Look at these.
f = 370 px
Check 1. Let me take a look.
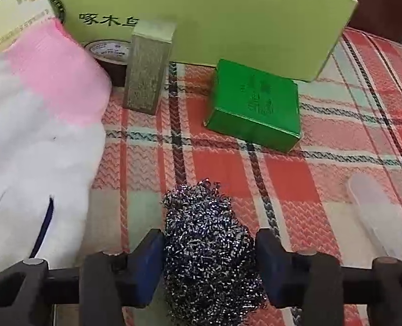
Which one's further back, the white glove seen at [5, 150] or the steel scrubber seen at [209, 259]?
The white glove

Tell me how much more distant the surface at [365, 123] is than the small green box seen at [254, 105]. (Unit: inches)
2.3 in

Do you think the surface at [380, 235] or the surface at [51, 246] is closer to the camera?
The surface at [51, 246]

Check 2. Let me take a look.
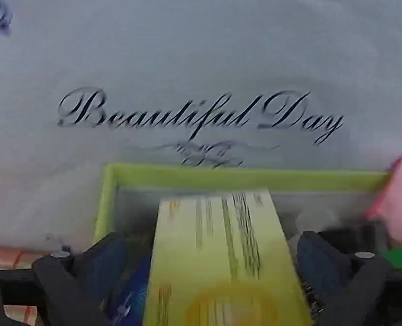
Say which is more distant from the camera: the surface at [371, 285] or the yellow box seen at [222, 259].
The yellow box seen at [222, 259]

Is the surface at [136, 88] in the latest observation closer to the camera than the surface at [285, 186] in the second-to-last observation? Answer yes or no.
Yes

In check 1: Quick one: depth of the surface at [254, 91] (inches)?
9.7 in

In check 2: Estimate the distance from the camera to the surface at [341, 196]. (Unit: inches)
9.6 in

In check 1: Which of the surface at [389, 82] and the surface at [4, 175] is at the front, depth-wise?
The surface at [4, 175]

